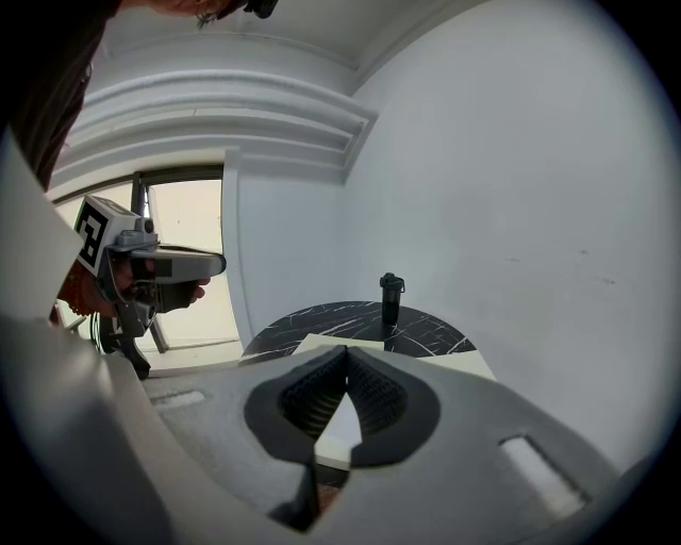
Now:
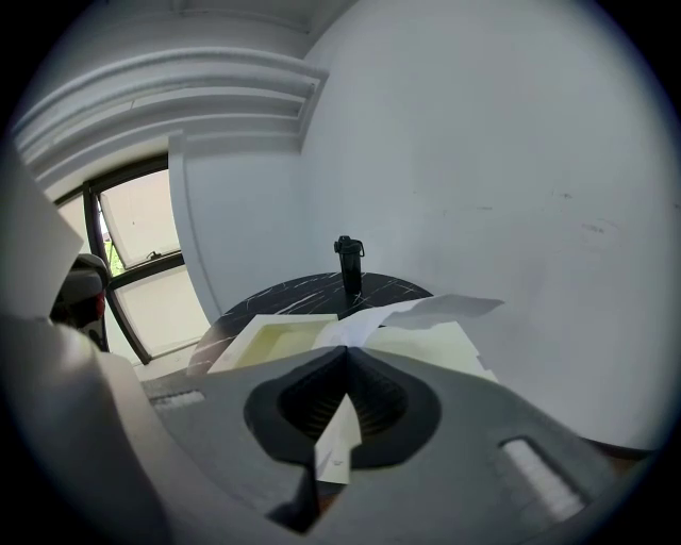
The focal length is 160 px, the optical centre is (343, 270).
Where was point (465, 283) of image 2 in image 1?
[490, 324]
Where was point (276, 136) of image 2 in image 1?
[323, 167]
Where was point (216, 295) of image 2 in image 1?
[248, 304]
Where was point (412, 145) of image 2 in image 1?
[453, 195]
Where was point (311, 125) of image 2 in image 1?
[357, 160]
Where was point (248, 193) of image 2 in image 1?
[293, 216]
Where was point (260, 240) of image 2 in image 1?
[298, 260]
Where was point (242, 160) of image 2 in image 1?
[291, 185]
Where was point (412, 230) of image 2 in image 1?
[446, 271]
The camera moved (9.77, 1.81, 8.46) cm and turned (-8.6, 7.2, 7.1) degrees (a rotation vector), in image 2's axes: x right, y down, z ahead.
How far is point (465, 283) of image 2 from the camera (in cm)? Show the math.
Same point in image 1: (490, 324)
Lens distortion: too large to triangulate
Depth ≈ 55.4 cm
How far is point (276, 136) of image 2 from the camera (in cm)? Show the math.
Same point in image 1: (323, 167)
Lens distortion: too large to triangulate
Depth ≈ 109.0 cm
